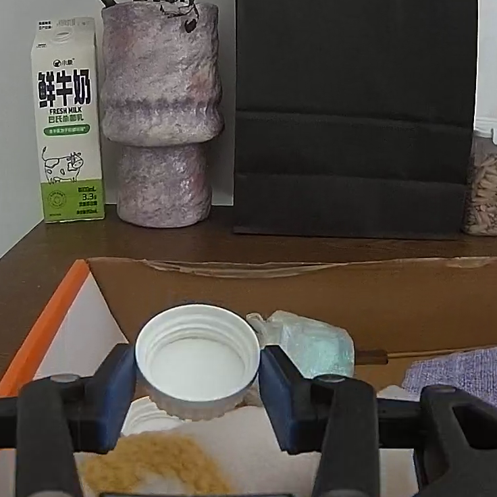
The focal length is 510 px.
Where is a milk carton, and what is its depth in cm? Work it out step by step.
Location: (67, 122)
Edges: (35, 121), (98, 118)
Size in the image = sqrt((98 - 35)^2 + (121 - 118)^2) = 63 px
Physical size ≈ 7.2 cm
Distance from the camera = focal length * physical size / size in the image = 510 * 7.2 / 63 = 58.3 cm
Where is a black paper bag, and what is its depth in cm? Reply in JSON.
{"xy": [356, 85], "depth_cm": 49.0}
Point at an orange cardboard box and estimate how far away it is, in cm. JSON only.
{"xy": [329, 301], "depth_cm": 30.6}
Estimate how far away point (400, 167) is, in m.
0.508
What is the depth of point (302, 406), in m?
0.099
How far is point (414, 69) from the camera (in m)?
0.473
